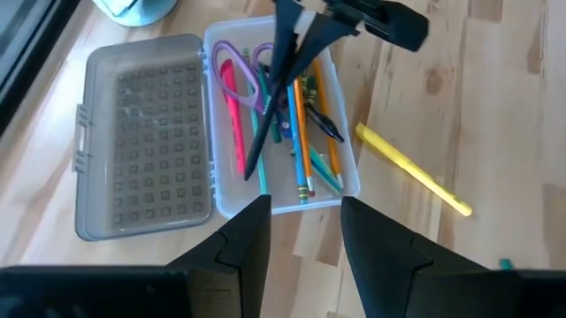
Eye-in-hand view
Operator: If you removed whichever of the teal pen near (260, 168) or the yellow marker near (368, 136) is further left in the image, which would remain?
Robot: the yellow marker
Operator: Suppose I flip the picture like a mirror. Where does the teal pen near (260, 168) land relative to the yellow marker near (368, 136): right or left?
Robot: right
